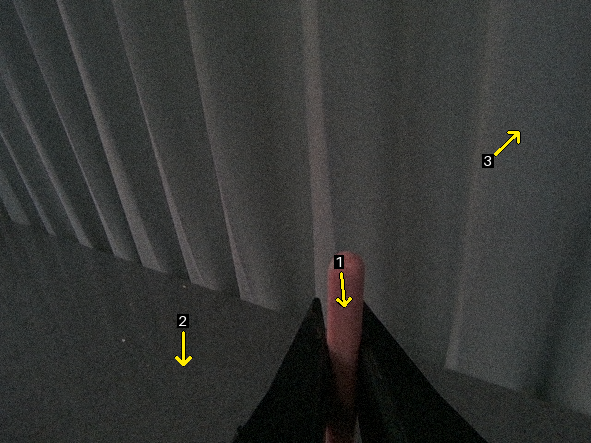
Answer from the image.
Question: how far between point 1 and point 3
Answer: 30.7 cm

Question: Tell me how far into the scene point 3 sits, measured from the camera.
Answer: 30.9 cm

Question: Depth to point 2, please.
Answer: 53.2 cm

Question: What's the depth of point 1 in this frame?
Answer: 7.9 cm

